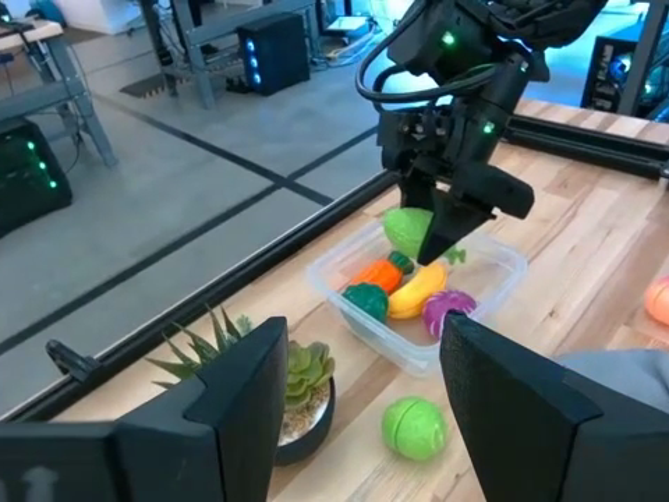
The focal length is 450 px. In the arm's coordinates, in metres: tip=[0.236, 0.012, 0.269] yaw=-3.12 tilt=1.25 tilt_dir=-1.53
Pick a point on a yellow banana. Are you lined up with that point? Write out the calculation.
Yellow banana: at (424, 285)
Going straight down, the gripper lands: below the image
Gap right in the image: about 0.083 m
Gap up in the image: about 0.283 m
Image right, in the arm's axes = (cos(yaw), sin(yaw)) = (cos(-3.12), sin(-3.12)) = (-1.000, -0.022)
Image up, in the arm's axes = (-sin(yaw), cos(yaw)) = (0.022, -1.000)
Move = gap right * image right + gap up * image up = 0.083 * (-1.000, -0.022) + 0.283 * (0.022, -1.000) = (-0.077, -0.285) m
New position = tip + move = (0.236, 0.012) + (-0.077, -0.285) = (0.159, -0.273) m
Length of the move = sqrt((-0.077)^2 + (-0.285)^2) = 0.295 m
Lined up (within 0.02 m)? 0.295 >= 0.02, so no
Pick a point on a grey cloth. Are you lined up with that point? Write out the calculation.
Grey cloth: at (641, 374)
Going straight down, the gripper lands: below the image
Gap right in the image: about 0.228 m
Gap up in the image: about 0.144 m
Image right, in the arm's axes = (cos(yaw), sin(yaw)) = (cos(-3.12), sin(-3.12)) = (-1.000, -0.022)
Image up, in the arm's axes = (-sin(yaw), cos(yaw)) = (0.022, -1.000)
Move = gap right * image right + gap up * image up = 0.228 * (-1.000, -0.022) + 0.144 * (0.022, -1.000) = (-0.225, -0.149) m
New position = tip + move = (0.236, 0.012) + (-0.225, -0.149) = (0.011, -0.137) m
Length of the move = sqrt((-0.225)^2 + (-0.149)^2) = 0.270 m
Lined up (within 0.02 m)? 0.270 >= 0.02, so no
